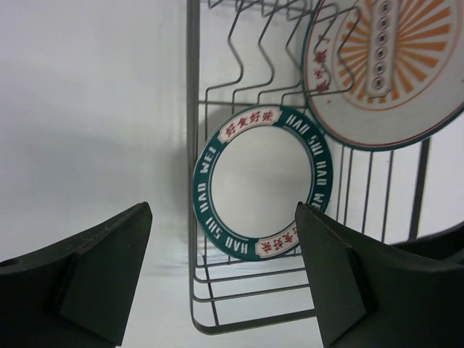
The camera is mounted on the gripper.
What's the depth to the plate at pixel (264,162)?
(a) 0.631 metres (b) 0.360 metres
b

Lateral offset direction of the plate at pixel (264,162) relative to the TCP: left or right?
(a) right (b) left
a

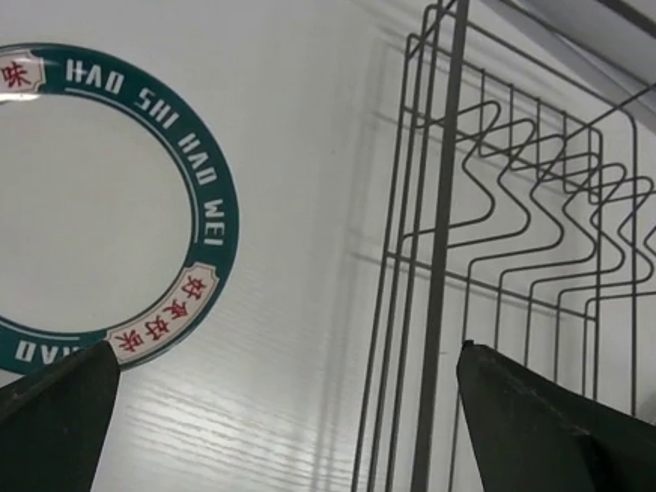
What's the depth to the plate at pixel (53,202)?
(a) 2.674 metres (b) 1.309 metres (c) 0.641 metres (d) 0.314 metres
d

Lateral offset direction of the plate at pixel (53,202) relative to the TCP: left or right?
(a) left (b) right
a

